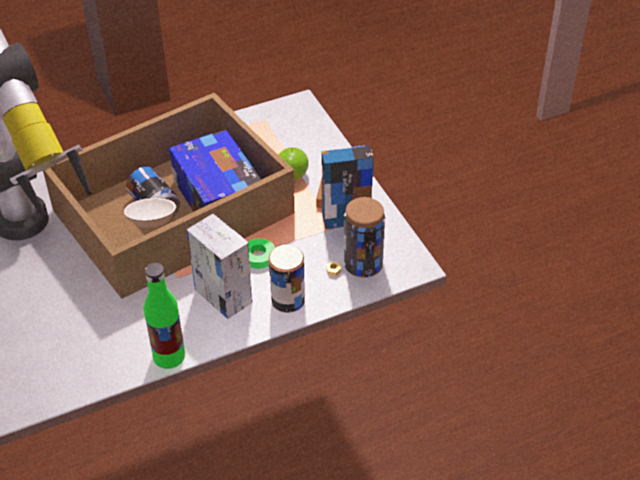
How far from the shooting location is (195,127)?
2.339 meters

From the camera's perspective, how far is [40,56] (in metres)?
3.998

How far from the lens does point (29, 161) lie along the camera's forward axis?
175.8 centimetres

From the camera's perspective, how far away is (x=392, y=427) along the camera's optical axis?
112.44 inches

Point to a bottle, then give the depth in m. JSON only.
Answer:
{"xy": [163, 320], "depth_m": 1.871}

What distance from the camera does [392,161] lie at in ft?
11.751

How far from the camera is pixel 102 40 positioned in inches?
138.95

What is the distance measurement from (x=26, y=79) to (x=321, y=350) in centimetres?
145.1

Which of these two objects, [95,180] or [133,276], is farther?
[95,180]

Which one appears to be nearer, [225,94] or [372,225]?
[372,225]

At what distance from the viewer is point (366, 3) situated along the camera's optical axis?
4220mm

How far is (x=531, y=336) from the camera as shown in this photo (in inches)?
120.67

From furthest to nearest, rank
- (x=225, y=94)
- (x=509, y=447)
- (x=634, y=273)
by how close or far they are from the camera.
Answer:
1. (x=225, y=94)
2. (x=634, y=273)
3. (x=509, y=447)

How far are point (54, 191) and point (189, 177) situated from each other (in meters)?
0.267

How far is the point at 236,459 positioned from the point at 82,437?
409 mm

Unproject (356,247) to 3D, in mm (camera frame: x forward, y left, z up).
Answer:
(2055, -68, -14)

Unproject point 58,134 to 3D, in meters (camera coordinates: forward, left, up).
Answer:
(3.690, 0.881, 0.355)

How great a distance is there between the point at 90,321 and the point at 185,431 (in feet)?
2.891
